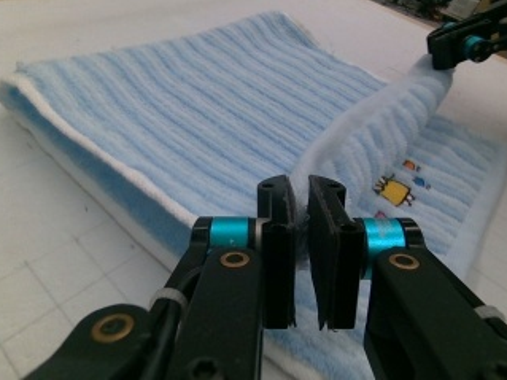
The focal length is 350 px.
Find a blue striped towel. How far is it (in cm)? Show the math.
Position in the image: (180, 118)
Endpoints: (29, 129), (503, 150)
Apparent span = √((503 − 29)² + (150 − 129)²) = 474 px
Actual span ≈ 33.9 cm
Distance = focal length × actual span / apparent span = 350 × 33.9 / 474 = 25.0 cm
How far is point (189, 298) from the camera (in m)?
0.070
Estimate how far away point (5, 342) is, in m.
0.118
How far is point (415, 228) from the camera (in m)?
0.083
